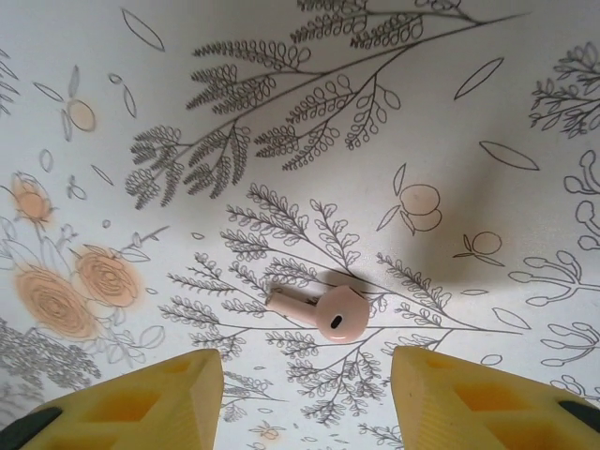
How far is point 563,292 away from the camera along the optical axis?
93 mm

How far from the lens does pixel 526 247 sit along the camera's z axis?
0.090 metres

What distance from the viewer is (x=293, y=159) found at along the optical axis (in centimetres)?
9.6

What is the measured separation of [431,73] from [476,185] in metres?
0.028

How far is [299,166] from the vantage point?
96 millimetres

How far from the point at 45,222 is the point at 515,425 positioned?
0.156 meters

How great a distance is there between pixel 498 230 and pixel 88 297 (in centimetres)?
15.4

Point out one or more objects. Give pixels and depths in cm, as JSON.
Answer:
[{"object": "loose earbud", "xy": [324, 308], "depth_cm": 11.1}]

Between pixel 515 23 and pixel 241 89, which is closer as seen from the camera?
pixel 515 23

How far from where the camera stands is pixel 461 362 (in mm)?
79

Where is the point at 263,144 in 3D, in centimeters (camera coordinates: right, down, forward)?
(-1.0, -2.1, 9.6)

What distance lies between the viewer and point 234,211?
109 mm

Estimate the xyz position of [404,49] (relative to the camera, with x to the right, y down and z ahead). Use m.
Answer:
(0.021, -0.037, 0.076)

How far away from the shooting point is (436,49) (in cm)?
7.5

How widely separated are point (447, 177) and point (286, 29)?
5.0 cm

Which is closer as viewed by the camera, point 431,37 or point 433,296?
point 431,37

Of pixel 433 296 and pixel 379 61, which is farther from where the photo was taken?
pixel 433 296

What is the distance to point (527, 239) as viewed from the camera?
8.9cm
